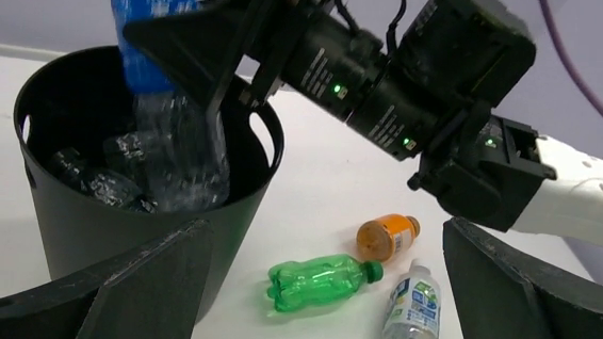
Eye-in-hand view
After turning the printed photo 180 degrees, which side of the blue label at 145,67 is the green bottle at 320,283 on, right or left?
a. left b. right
a

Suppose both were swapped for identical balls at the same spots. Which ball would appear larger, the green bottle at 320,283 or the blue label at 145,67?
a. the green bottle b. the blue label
b

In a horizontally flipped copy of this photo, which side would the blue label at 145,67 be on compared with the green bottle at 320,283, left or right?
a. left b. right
b

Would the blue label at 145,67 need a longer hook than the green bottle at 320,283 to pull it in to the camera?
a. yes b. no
b

